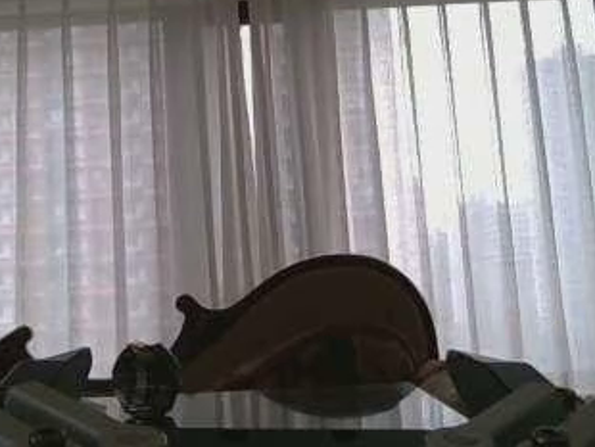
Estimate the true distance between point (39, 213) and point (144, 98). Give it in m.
0.66
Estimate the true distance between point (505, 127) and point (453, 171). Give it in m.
0.29
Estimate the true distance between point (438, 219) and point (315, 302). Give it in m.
0.93
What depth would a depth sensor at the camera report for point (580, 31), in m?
3.30
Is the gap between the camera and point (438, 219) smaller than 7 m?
yes
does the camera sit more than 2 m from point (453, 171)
yes
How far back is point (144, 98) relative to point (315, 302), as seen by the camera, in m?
0.66
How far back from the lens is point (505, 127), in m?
3.23
